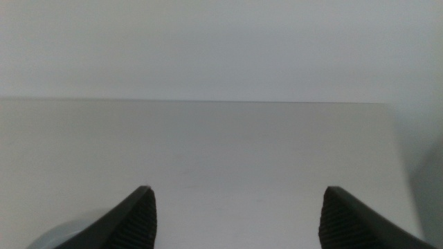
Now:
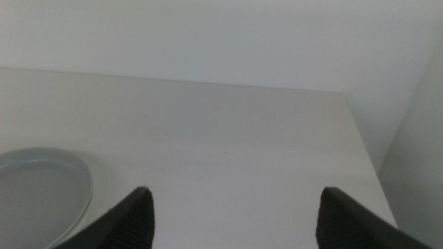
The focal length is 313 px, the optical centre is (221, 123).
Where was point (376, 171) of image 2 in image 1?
[408, 167]
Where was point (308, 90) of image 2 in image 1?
[334, 105]
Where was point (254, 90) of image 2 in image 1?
[277, 112]
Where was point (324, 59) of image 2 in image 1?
[350, 77]
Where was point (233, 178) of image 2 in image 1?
[265, 231]
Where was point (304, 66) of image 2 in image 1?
[329, 85]
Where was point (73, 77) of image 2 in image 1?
[96, 115]
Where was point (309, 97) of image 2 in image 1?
[335, 114]
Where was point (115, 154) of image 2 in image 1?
hidden
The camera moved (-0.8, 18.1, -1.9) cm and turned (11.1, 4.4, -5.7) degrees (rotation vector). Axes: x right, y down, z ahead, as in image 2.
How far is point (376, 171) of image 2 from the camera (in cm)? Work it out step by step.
Same point in image 1: (408, 167)
Lens distortion: small
Without the rotation = (408, 167) rotated by (-11.1, -4.4, 5.7) degrees = (377, 246)
Shift in y = 246 − 171 = 75 px
Pixels from centre = 246 − 123 = 123 px
Depth = (focal length × move down − pixels from centre × move ahead) ÷ shift = (313 × 18.1 − 123 × (-1.9)) ÷ 75 = (5665.3 − (-233.7)) ÷ 75 = 5899 ÷ 75 = 78.7 cm
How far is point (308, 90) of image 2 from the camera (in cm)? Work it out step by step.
Same point in image 1: (334, 105)
Lens distortion: small
Without the rotation = (334, 105) rotated by (-11.1, -4.4, 5.7) degrees = (307, 176)
Shift in y = 176 − 90 = 86 px
Pixels from centre = 176 − 123 = 53 px
Depth = (focal length × move down − pixels from centre × move ahead) ÷ shift = (313 × 18.1 − 53 × (-1.9)) ÷ 86 = (5665.3 − (-100.7)) ÷ 86 = 5766 ÷ 86 = 67.0 cm
